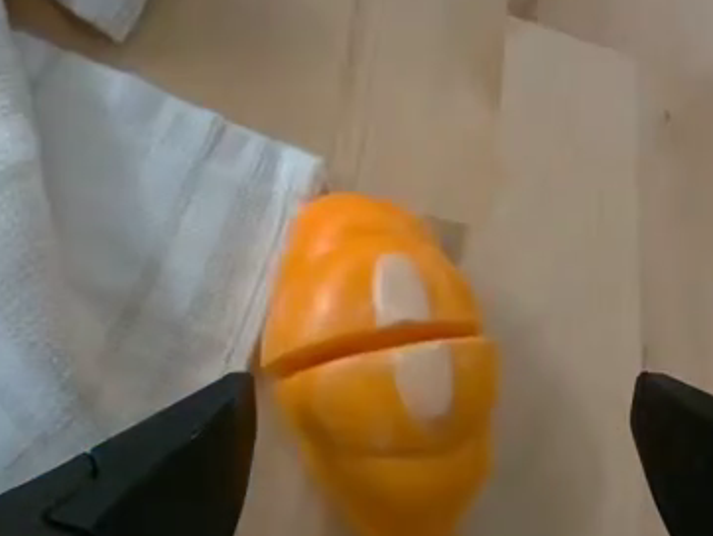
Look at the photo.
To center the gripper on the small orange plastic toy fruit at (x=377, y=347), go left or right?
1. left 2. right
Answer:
1. left
